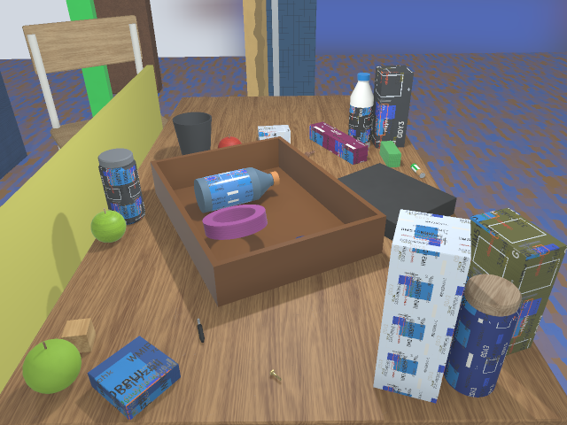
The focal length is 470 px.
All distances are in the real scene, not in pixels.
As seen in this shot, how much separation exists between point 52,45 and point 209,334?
1.58 metres

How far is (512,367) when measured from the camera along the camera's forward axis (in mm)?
592

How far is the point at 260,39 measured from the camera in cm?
244.1

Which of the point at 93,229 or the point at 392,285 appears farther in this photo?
the point at 93,229

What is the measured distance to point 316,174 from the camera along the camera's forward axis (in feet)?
3.08

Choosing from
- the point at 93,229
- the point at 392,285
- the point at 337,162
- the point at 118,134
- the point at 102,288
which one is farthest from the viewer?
the point at 118,134

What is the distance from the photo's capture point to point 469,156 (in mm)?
2715

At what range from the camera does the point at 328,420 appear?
0.53 m

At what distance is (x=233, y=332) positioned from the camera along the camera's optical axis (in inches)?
25.60

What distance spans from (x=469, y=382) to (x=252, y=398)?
0.838ft

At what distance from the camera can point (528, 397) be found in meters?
0.55

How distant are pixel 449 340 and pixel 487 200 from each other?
6.435 ft

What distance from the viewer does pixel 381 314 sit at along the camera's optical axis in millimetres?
677

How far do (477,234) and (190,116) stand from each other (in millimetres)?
762

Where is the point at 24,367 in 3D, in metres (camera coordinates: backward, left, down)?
(-0.544, 0.303, 0.182)

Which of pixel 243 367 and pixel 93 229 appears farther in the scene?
pixel 93 229

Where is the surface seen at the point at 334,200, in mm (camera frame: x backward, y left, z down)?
(-896, -98, -23)
